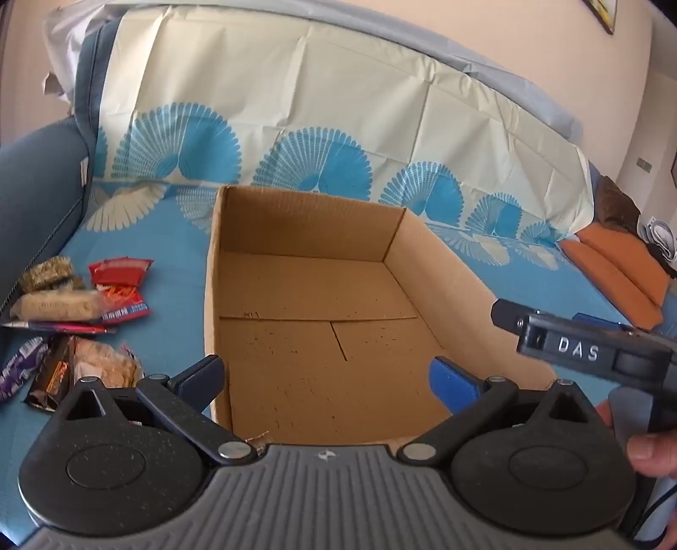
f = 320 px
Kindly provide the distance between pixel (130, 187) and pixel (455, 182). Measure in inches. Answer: 30.5 inches
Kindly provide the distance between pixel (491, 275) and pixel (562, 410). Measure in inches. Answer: 26.2 inches
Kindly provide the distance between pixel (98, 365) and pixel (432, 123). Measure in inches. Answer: 31.4 inches
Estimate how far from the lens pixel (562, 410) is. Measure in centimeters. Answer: 7.4 centimeters
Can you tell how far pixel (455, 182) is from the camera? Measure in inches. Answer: 30.3 inches
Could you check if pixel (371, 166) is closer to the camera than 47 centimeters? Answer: no
